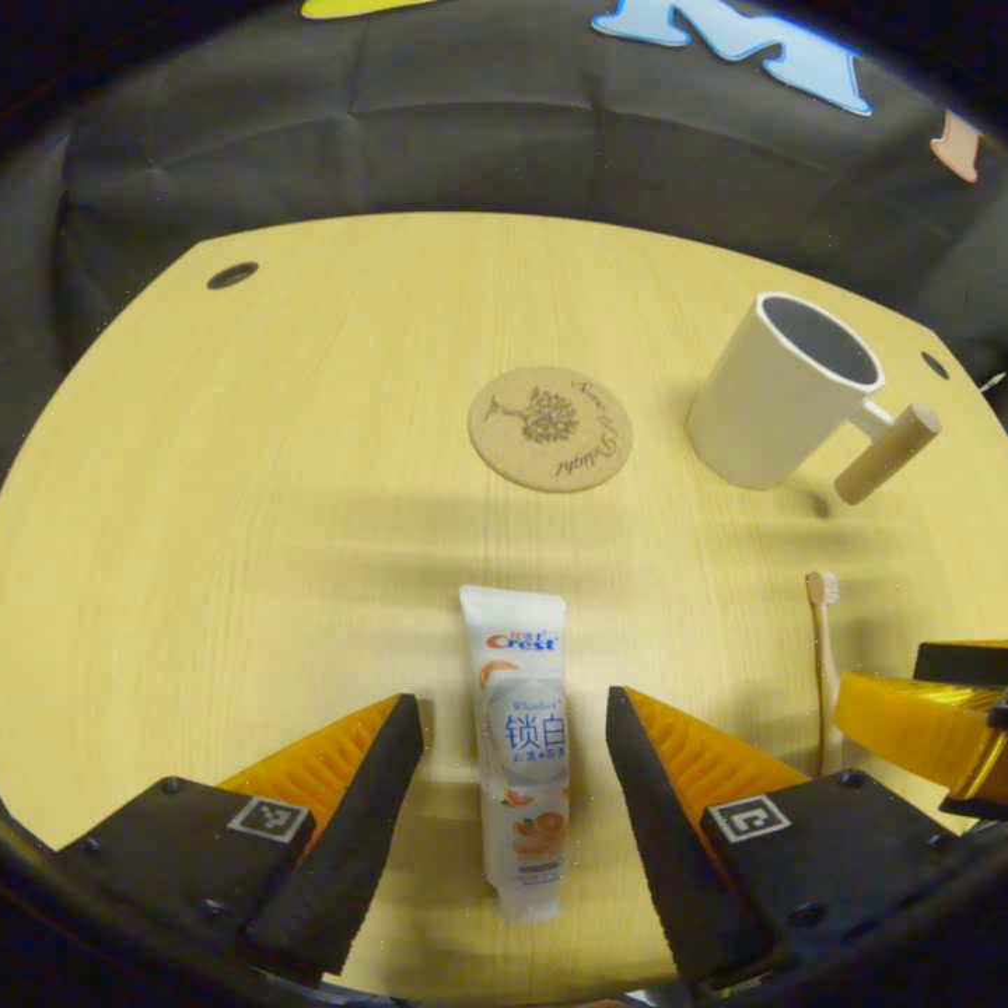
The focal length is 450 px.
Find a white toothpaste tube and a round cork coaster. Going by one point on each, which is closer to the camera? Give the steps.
White toothpaste tube: pixel (494, 632), depth ≈ 15.4 cm
Round cork coaster: pixel (550, 429), depth ≈ 23.2 cm
Compare the depths: 15.4 < 23.2
Answer: white toothpaste tube
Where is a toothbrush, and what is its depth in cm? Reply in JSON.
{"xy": [823, 585], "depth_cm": 19.5}
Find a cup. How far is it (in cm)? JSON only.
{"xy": [793, 382], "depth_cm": 16.2}
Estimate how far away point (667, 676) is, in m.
0.18
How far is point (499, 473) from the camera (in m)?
0.22
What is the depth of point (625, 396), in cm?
25.4
